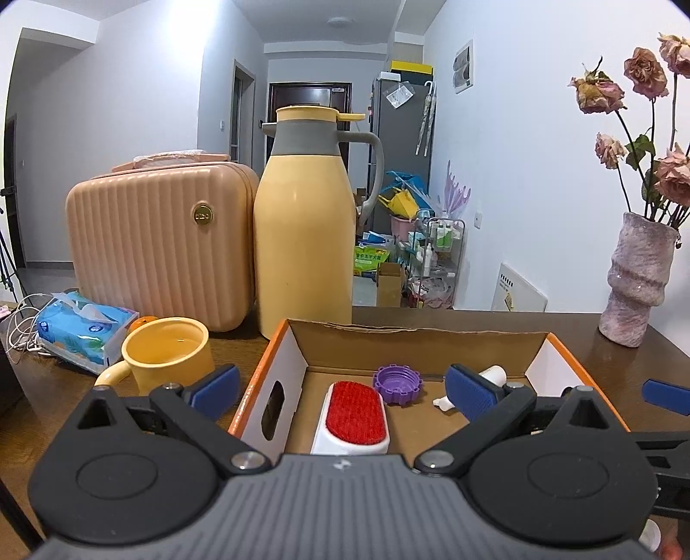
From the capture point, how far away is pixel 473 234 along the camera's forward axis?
1782 millimetres

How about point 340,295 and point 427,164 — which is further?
point 427,164

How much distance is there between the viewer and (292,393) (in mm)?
313

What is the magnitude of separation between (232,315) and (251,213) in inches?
5.43

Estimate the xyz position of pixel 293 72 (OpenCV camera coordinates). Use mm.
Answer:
(-700, -3003, 3733)

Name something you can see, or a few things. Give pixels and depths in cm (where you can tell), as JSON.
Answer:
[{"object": "blue tissue pack", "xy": [84, 332], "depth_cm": 29.7}, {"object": "peach hard case", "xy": [160, 241], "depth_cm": 36.8}, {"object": "yellow thermos jug", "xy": [304, 224], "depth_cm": 37.5}, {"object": "open cardboard box", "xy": [414, 340], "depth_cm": 35.4}, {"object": "yellow mug", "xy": [166, 356]}, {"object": "small white spray bottle", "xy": [492, 374]}]

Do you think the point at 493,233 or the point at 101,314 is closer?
the point at 101,314

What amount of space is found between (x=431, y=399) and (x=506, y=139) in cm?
147.8

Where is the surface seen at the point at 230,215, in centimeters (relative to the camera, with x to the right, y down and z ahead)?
(-13.8, -8.7, 36.6)

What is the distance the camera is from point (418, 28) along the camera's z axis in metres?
2.52

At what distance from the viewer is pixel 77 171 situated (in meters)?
2.19

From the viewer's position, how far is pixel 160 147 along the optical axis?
7.194 ft

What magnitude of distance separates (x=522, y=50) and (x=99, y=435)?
1.71 meters

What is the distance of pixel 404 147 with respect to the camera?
8.759ft

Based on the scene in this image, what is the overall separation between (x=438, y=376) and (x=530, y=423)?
29.6cm

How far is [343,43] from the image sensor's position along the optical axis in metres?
3.42

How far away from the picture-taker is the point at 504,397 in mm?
95

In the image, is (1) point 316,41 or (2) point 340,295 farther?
(1) point 316,41
